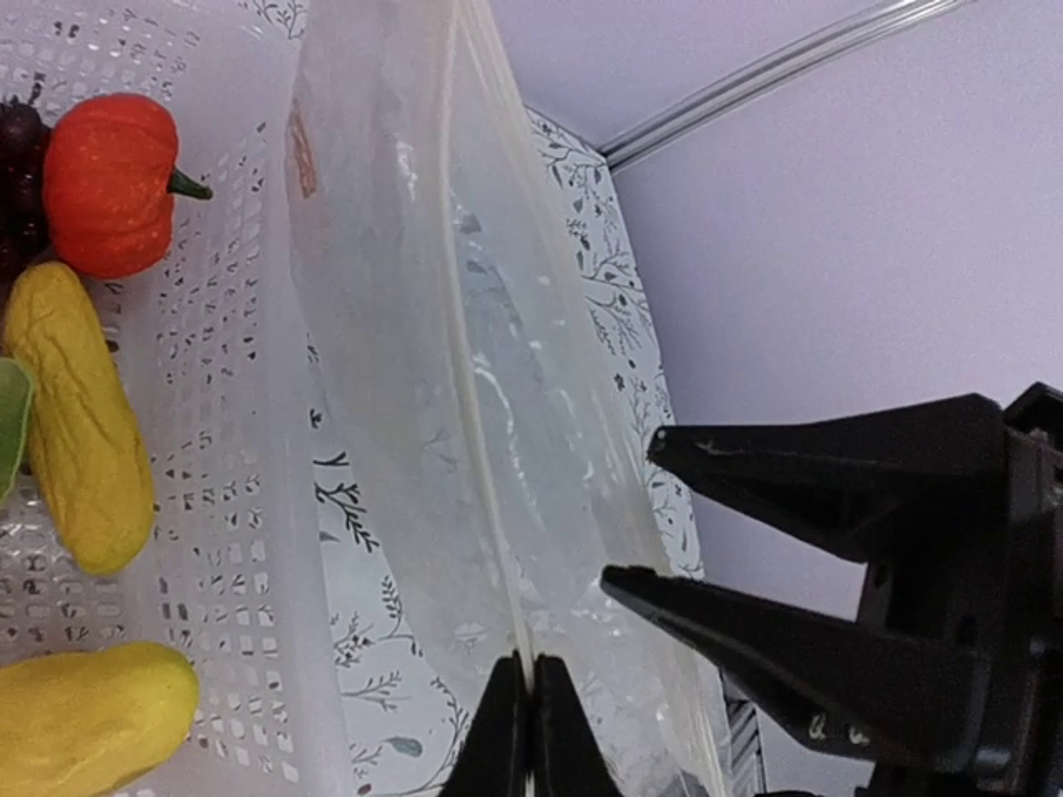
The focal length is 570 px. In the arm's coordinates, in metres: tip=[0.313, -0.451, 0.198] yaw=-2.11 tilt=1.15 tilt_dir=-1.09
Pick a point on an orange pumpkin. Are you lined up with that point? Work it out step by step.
Orange pumpkin: at (112, 178)
Going straight down, the gripper lands at: (303, 653)
Error right in the image ~ -0.098 m
Error up in the image ~ 0.145 m
Image right, in the arm's axes = (cos(yaw), sin(yaw)) = (cos(-2.11), sin(-2.11)) = (-0.513, -0.858)
Image up, in the arm's axes = (-sin(yaw), cos(yaw)) = (0.858, -0.513)
Move = error right * image right + error up * image up = -0.098 * (-0.513, -0.858) + 0.145 * (0.858, -0.513) = (0.175, 0.010) m
New position = tip + move = (0.313, -0.451) + (0.175, 0.010) = (0.488, -0.441) m
Length of the move = sqrt(0.175**2 + 0.010**2) = 0.175 m
Lined up (within 0.02 m)? 0.175 >= 0.02, so no
